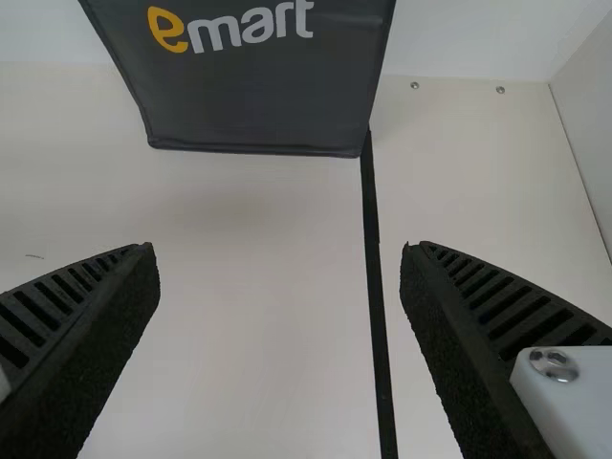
The distance between the camera and the point at (547, 318) comes out to 11 centimeters.
A string stretched from the point at (108, 223) to the point at (114, 284) would measure 38 centimeters.
From the viewpoint of this photo, the point at (228, 301) is 43 centimeters away.
When the point at (10, 98) and the point at (429, 312) are compared by distance to the camera, the closer is the point at (429, 312).
Seen from the camera, the point at (114, 284) lies at a depth of 12 centimeters.
The segment joining the point at (429, 312) and the point at (181, 231) has a length of 38 centimeters.
A string stretched from the point at (228, 301) to the point at (10, 98) would measure 45 centimeters.
The camera is separated from the point at (108, 223) by 46 centimeters.
